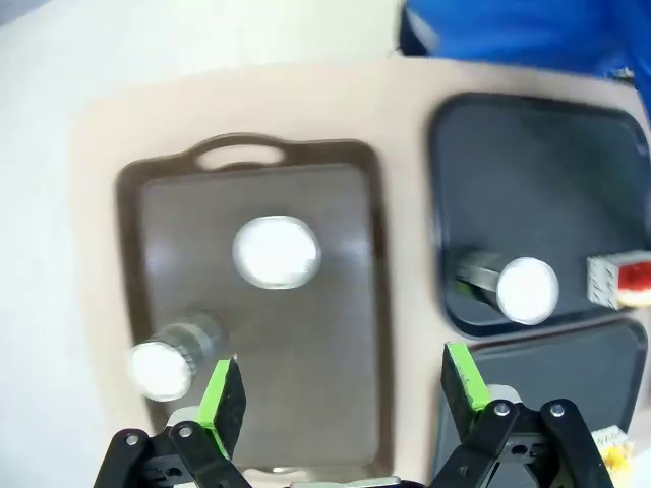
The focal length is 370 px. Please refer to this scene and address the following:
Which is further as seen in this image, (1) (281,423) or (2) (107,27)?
(2) (107,27)

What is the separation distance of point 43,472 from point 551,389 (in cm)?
87.5

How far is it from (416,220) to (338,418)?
9.37 inches

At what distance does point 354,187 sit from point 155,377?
25.9cm

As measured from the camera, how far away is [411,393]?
1.289 ft

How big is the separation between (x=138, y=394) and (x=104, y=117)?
34.5cm

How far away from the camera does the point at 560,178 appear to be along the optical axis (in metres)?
0.367

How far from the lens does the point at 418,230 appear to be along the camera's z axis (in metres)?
0.377

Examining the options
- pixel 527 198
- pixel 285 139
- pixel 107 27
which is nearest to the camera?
pixel 285 139

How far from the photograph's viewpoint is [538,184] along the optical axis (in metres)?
0.368

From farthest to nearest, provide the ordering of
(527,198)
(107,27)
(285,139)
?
(107,27)
(527,198)
(285,139)

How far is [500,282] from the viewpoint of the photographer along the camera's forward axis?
0.859 ft

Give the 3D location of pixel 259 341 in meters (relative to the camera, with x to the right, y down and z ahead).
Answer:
(-0.070, 0.099, 0.384)

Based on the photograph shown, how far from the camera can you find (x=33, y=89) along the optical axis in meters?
1.138

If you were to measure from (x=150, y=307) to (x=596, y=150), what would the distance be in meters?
0.572

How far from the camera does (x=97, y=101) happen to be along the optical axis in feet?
1.215

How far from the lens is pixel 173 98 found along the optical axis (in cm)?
36.8

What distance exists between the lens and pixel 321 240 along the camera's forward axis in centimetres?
37.4

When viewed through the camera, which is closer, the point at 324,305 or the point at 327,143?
the point at 327,143

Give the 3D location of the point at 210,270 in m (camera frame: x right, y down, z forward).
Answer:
(-0.122, 0.023, 0.378)

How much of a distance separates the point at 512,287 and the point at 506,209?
0.472 ft

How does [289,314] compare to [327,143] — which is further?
[289,314]

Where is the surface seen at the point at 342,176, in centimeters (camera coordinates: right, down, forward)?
(1.7, -7.4, 36.9)
